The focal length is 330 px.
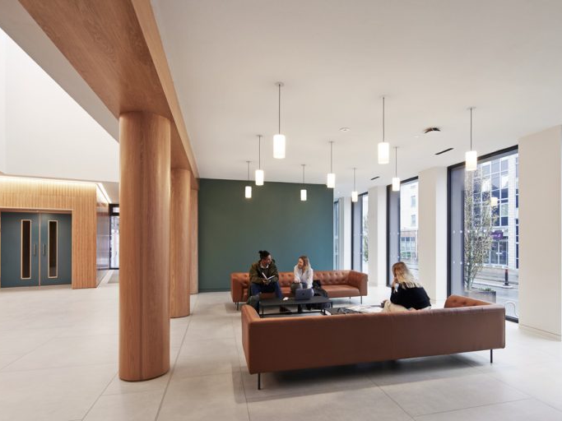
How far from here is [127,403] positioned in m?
3.13

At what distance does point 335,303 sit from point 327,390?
4.51m

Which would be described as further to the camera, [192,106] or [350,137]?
[350,137]

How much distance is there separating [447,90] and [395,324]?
269cm

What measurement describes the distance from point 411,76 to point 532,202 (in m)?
3.50

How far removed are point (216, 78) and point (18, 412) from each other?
363cm

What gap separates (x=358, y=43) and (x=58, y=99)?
30.5 feet

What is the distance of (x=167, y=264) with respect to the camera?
3.78 m

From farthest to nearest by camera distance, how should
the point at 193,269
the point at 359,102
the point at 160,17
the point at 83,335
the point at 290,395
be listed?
1. the point at 193,269
2. the point at 83,335
3. the point at 359,102
4. the point at 290,395
5. the point at 160,17

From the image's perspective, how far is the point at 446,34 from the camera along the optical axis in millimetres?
2675

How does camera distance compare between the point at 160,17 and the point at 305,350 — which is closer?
the point at 160,17

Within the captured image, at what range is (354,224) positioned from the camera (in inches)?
536

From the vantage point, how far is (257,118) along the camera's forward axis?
4808 millimetres

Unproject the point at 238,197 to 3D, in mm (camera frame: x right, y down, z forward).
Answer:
(-1234, -372, 9752)

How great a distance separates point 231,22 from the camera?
104 inches

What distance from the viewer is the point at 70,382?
11.8ft

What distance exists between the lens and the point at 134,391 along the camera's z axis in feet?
11.0

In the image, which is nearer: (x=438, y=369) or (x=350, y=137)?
(x=438, y=369)

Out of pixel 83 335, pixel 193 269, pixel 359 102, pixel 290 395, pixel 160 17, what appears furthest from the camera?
pixel 193 269

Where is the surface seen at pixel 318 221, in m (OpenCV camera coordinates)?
(1.16, 0.34, 10.25)

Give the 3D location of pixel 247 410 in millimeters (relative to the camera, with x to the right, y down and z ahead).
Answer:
(-295, 1778, 2967)

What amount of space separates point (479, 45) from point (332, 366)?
3.53 meters

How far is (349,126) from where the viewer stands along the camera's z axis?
5.04 metres
